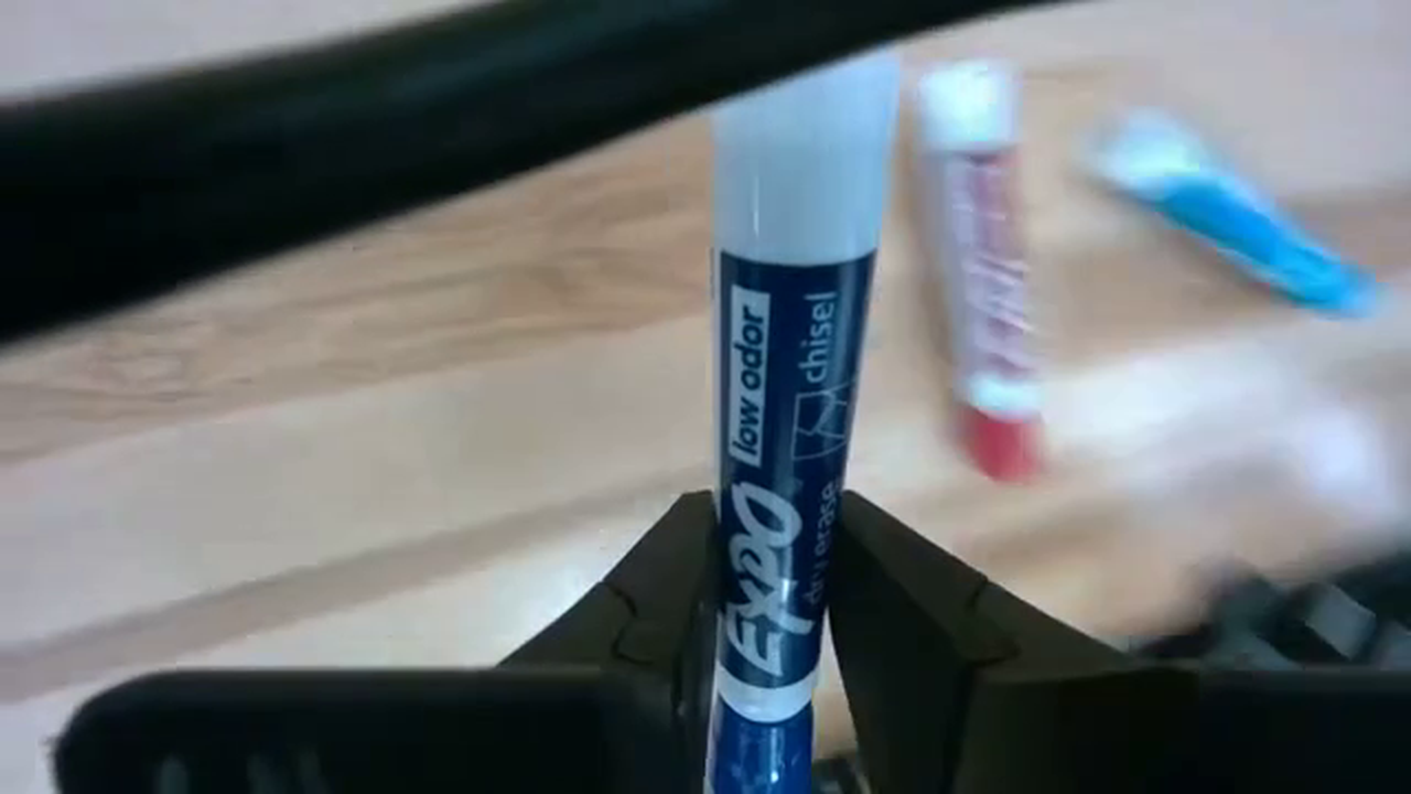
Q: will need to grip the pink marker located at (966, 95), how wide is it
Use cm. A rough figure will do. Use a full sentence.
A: The pink marker located at (966, 95) is roughly 2 cm across.
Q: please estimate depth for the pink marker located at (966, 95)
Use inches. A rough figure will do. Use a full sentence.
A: From the lens, the pink marker located at (966, 95) is about 6 in away.
